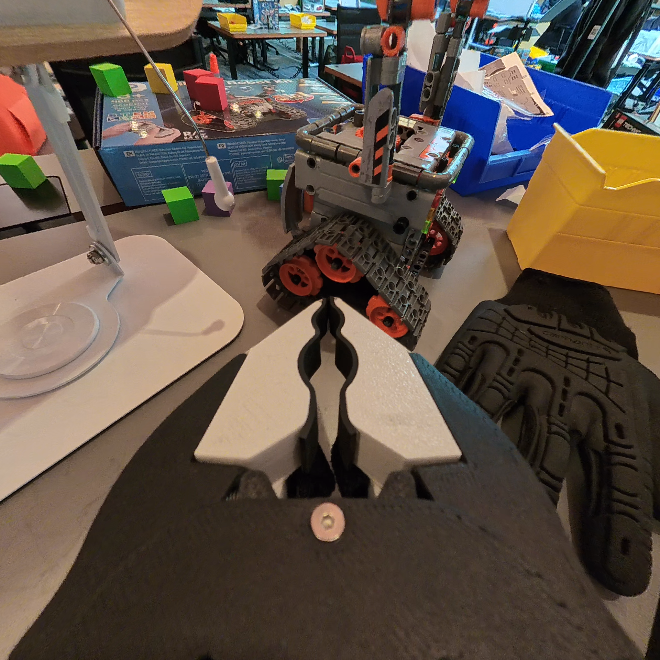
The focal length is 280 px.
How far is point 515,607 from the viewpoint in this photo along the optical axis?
0.040 m

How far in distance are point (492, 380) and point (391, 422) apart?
13.3cm

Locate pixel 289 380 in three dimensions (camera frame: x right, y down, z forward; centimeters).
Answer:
(-1.2, 1.5, 8.4)

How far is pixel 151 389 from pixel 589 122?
23.72 inches

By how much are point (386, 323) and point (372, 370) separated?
0.378 ft

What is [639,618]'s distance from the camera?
13.2 centimetres

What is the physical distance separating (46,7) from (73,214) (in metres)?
0.260

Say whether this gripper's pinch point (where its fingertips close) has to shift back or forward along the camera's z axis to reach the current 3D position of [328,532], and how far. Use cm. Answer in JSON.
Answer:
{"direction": "back", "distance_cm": 9.9}

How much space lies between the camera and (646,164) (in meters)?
0.268

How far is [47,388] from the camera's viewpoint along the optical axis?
0.170m

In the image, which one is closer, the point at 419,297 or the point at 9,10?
the point at 9,10

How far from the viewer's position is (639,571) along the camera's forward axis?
0.128 meters

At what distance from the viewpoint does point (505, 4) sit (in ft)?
13.072

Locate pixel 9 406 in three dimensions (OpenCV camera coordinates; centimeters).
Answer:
(-19.2, 4.6, 16.6)

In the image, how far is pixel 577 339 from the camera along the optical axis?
20.0 centimetres

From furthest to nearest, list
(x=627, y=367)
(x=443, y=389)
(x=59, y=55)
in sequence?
1. (x=627, y=367)
2. (x=59, y=55)
3. (x=443, y=389)

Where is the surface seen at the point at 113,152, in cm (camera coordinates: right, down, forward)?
(-20.6, -17.0, 26.4)

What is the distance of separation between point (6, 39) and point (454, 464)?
191 mm

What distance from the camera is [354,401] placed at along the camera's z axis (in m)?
0.077

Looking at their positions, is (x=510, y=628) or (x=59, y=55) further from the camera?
(x=59, y=55)

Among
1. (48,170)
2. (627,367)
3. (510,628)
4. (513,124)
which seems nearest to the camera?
(510,628)

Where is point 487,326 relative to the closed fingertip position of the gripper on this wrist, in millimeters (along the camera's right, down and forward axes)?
(117, 13, 53)

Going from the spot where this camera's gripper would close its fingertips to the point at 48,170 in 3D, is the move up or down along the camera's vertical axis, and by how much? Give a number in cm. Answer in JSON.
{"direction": "up", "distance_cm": 17.9}

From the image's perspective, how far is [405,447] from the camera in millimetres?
66

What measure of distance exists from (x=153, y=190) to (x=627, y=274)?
0.484 m

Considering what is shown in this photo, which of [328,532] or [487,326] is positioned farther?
[487,326]

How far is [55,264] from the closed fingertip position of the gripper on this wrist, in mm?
254
